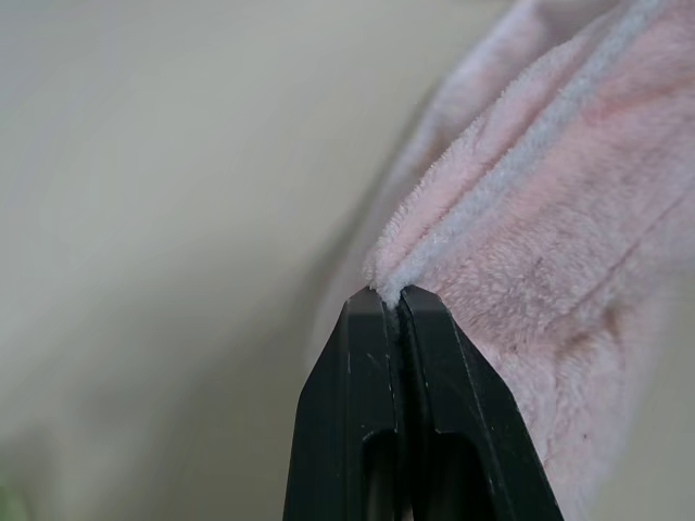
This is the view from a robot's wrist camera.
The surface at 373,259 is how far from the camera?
9.2 cm
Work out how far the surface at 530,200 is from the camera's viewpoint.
10.2 cm
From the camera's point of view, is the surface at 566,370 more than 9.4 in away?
nope
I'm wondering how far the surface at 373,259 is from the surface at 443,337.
2.6 cm
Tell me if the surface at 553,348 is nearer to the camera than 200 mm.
yep
